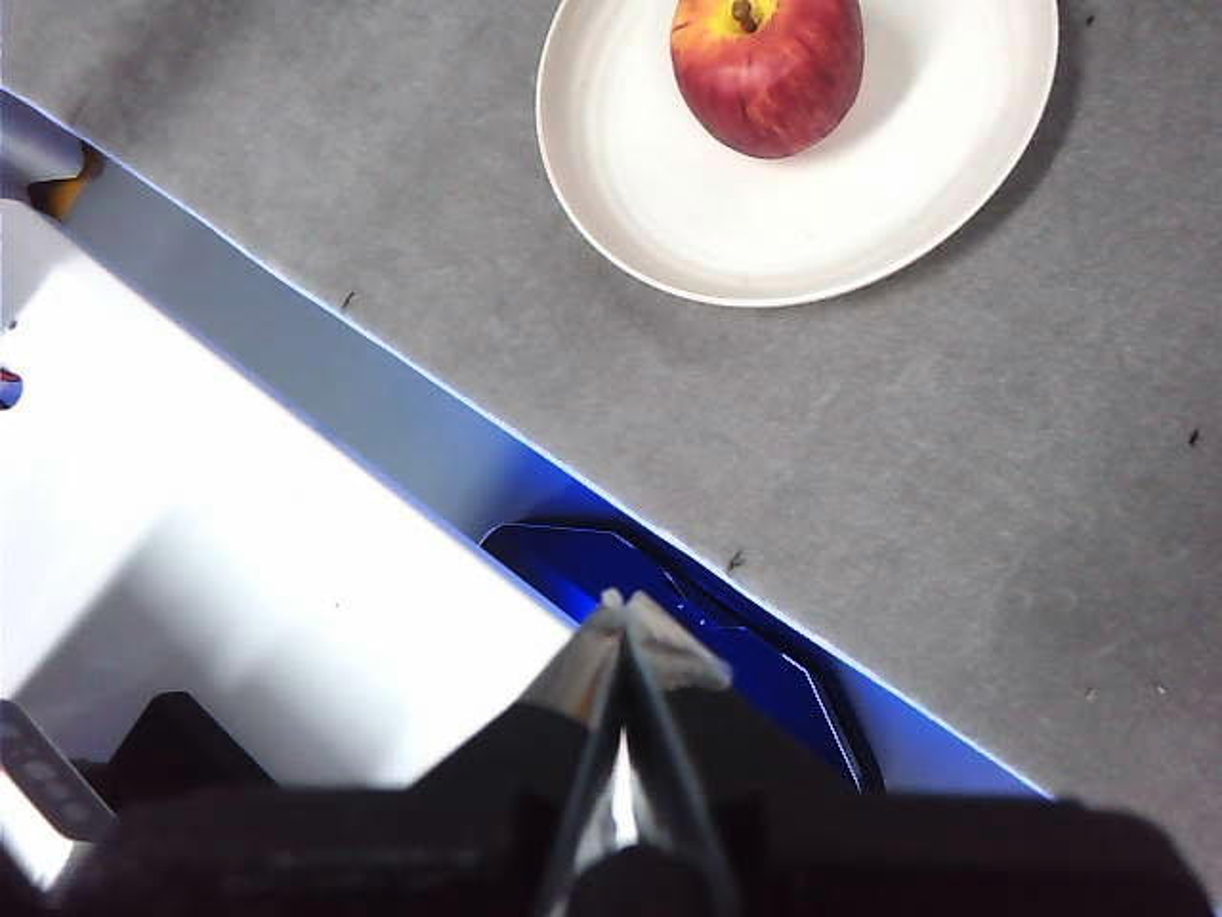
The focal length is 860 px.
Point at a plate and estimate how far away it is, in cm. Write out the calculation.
Location: (631, 155)
Edge pixels: (543, 153), (1020, 153)
Apparent size = 1020 - 543 = 477 px
Actual size: about 18.7 cm
Distance = focal length * actual size / apparent size = 860 * 18.7 / 477 = 33.7 cm
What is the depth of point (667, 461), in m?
0.347
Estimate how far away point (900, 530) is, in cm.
31.7
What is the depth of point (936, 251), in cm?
33.2
